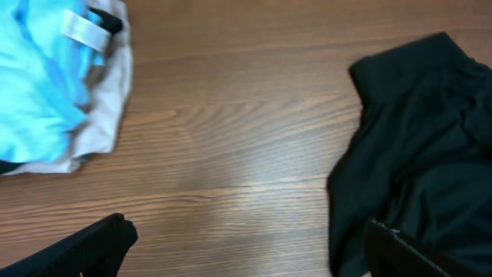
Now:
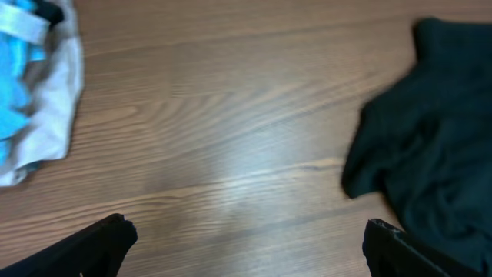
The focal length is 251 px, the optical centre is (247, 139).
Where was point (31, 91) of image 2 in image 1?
[89, 92]
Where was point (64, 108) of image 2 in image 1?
[115, 108]
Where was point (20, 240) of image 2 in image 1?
[69, 222]
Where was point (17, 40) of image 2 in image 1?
[85, 47]
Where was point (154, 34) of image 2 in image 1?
[197, 45]
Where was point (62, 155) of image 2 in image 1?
[109, 150]
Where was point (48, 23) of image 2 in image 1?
[109, 33]
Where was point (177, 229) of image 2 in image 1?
[205, 227]
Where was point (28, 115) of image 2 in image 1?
[86, 112]
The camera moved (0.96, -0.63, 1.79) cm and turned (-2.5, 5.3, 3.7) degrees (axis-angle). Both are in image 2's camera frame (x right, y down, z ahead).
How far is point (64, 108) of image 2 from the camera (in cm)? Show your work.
In image 1: (115, 108)
Lens distortion: small
With the camera's turn undone = (115, 108) rotated by (2.5, -5.3, -3.7) degrees = (81, 105)
Parallax in x = 81 - 64 = 17 px
Pixels from centre = 81 - 247 = -166 px
Depth = (focal length * move right - pixels from centre * move ahead) / parallax = (251 * 0.96 - (-166) * 1.79) / 17 = (240.96 - (-297.14)) / 17 = 538.1 / 17 = 31.7 cm
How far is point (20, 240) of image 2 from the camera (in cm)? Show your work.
In image 1: (69, 222)
Lens distortion: small
With the camera's turn undone = (69, 222) rotated by (2.5, -5.3, -3.7) degrees = (41, 228)
Parallax in x = 41 - 20 = 21 px
Pixels from centre = 41 - 247 = -206 px
Depth = (focal length * move right - pixels from centre * move ahead) / parallax = (251 * 0.96 - (-206) * 1.79) / 21 = (240.96 - (-368.74)) / 21 = 609.7 / 21 = 29.0 cm
